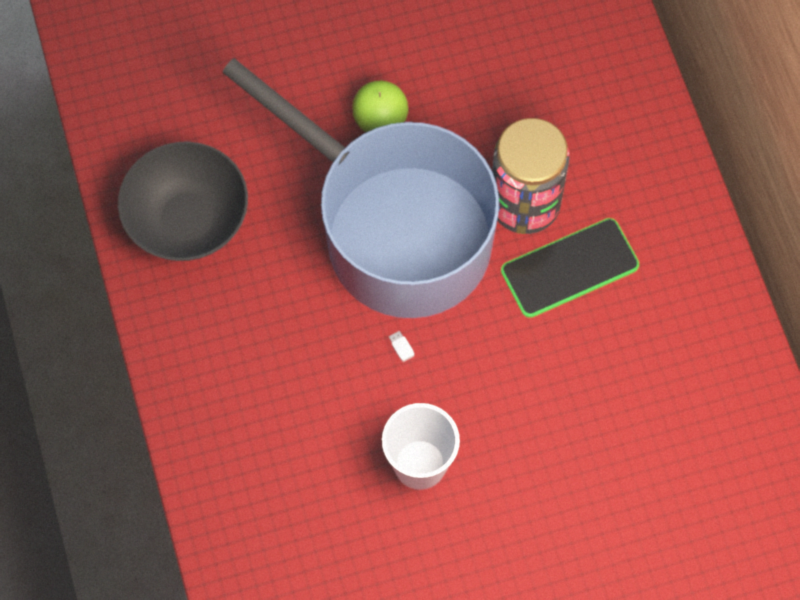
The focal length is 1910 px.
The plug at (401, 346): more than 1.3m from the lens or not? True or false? true
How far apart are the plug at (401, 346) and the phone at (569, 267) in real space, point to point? 0.22m
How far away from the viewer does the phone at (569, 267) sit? 2.24m
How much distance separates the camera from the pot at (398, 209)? 2.27m
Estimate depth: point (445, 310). 2.23m
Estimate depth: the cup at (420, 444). 2.17m
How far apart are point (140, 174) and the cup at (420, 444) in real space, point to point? 0.46m
